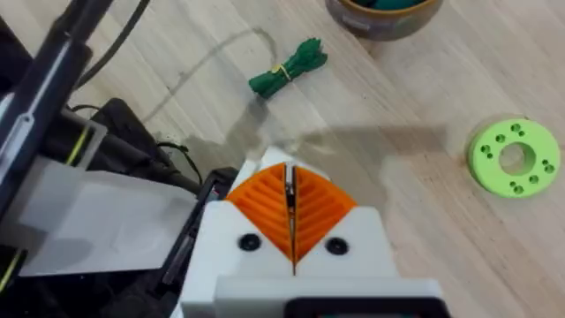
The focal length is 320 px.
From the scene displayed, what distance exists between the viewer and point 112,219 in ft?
0.594

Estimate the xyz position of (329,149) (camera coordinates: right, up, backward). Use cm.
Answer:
(5.4, 0.6, -40.5)

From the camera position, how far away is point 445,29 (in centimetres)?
37.7

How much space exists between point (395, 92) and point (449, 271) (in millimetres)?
229

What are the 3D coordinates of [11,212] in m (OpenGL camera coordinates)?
(-0.119, -0.025, -0.139)

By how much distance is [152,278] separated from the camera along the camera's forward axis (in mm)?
229

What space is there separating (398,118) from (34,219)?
0.357m

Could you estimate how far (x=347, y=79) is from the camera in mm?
397

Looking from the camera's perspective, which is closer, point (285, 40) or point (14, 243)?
point (14, 243)

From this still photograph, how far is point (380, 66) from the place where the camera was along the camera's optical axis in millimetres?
390

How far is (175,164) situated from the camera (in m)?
0.435

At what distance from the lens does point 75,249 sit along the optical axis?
0.169m

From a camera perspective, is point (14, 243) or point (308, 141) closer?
point (14, 243)

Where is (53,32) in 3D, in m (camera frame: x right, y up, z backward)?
(-0.088, 0.046, -0.122)

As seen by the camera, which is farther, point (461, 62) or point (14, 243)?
point (461, 62)

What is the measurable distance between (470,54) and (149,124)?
1.350 ft

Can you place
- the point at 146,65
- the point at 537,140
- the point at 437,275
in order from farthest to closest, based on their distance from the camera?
1. the point at 146,65
2. the point at 437,275
3. the point at 537,140

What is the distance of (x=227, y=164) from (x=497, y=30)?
360mm

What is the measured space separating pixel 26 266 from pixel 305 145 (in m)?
0.302

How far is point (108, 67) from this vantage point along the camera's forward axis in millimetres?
441

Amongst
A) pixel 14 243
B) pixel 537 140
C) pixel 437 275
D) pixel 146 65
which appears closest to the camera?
pixel 14 243

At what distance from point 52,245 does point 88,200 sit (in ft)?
0.086

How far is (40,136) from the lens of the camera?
4.90 inches
